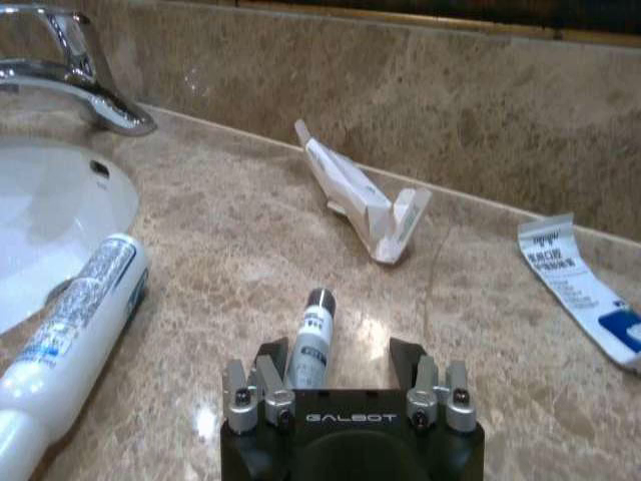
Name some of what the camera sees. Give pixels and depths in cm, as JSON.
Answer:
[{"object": "folded white sachet", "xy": [361, 201], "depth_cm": 27.0}, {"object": "small grey-capped tube", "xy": [311, 343], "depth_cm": 19.3}, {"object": "larger white tube", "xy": [70, 335], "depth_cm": 18.5}, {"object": "white-and-blue tube", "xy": [581, 290], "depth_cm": 26.3}]

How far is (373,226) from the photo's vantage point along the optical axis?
269mm

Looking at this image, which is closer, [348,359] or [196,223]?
[348,359]

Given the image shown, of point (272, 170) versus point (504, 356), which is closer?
point (504, 356)

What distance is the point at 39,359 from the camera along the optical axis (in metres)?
0.172

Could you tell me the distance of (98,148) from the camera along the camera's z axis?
0.462m

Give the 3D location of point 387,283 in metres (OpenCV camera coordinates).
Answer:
(0.053, 0.022, 0.271)

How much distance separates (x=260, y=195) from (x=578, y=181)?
31.8 cm

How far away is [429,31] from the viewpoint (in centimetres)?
32.0

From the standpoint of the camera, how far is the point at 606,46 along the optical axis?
26.6cm

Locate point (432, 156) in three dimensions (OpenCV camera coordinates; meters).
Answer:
(0.122, -0.076, 0.363)

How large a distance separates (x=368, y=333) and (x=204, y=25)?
0.389 meters

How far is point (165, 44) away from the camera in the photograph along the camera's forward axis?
481 millimetres

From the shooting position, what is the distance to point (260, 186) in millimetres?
375

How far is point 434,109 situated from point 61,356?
0.346 meters

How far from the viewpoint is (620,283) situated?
27.2 cm

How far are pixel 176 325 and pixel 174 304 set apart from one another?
0.019 m

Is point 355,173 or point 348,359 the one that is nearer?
point 348,359
